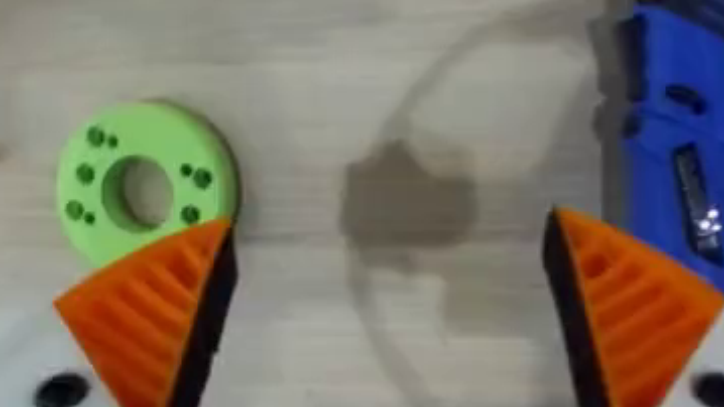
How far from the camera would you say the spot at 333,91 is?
35.7 centimetres
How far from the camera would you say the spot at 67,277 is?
39.4 centimetres
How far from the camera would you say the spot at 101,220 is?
36.4 centimetres
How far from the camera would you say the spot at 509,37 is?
34.0 centimetres
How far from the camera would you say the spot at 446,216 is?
35.5 centimetres
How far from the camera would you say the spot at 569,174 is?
34.3 centimetres
